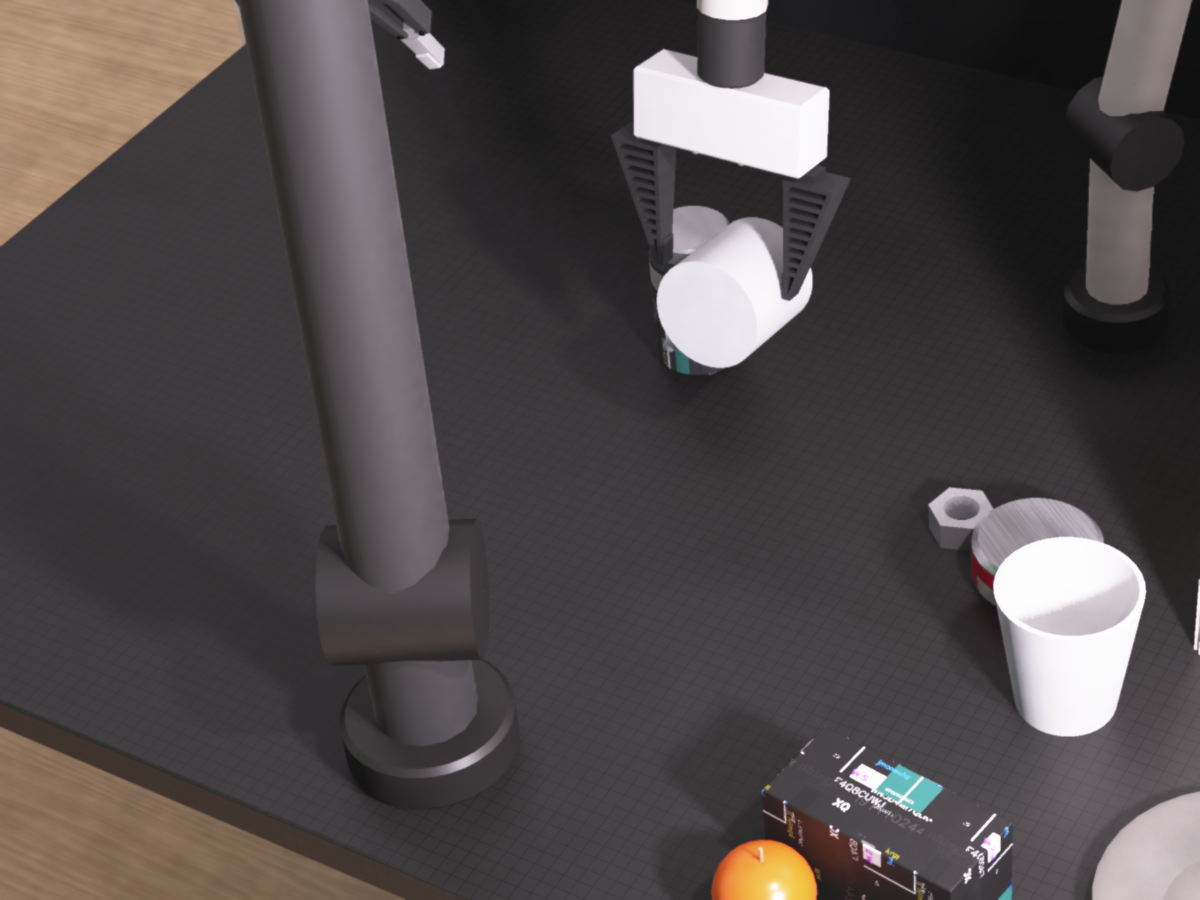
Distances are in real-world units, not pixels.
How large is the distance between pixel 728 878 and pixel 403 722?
0.23m

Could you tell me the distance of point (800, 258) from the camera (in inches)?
67.32

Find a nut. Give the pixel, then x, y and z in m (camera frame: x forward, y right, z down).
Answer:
(954,510), at (1.778, 0.239, 0.041)

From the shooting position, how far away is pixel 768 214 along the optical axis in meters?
2.07

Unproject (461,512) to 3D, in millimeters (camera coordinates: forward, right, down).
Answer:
(1835, -96, 44)

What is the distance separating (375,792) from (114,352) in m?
0.53

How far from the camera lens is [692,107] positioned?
5.543 feet

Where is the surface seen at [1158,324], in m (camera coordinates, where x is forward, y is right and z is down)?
(1.894, 0.401, -0.090)

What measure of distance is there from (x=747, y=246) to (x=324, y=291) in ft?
1.34

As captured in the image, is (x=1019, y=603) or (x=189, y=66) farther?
(x=189, y=66)

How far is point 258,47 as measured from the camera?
1.34 meters

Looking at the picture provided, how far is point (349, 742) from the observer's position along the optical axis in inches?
64.14

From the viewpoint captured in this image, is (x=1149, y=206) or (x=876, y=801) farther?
(x=1149, y=206)

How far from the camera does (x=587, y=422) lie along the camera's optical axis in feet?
6.23

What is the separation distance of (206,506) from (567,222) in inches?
15.89

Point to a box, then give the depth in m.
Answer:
(884, 828), 1.486 m

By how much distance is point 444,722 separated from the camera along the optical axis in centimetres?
161.1

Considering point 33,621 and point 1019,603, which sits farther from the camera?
point 33,621

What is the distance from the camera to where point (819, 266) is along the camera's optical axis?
2.02 metres
